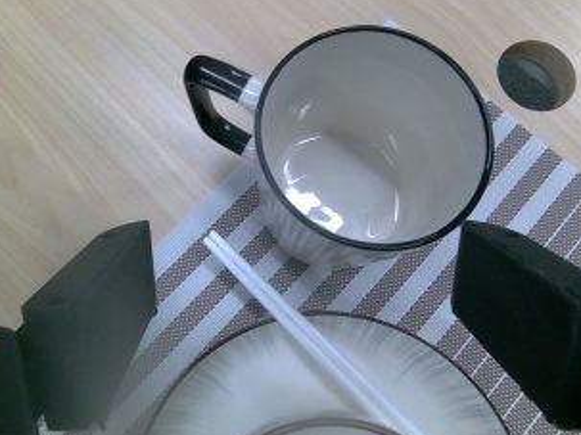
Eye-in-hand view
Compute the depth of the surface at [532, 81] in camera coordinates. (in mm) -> Approximately 288 millimeters.
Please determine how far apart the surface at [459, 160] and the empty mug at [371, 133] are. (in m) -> Approximately 0.07 meters.
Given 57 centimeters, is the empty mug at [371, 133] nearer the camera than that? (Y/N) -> Y.
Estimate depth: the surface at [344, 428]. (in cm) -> Approximately 15 centimeters.
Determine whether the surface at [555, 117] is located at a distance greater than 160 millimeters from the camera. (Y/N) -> Y.
